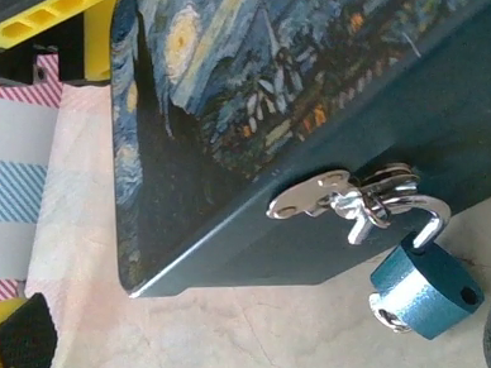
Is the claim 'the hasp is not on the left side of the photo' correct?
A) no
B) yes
B) yes
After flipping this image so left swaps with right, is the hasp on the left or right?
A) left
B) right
A) left
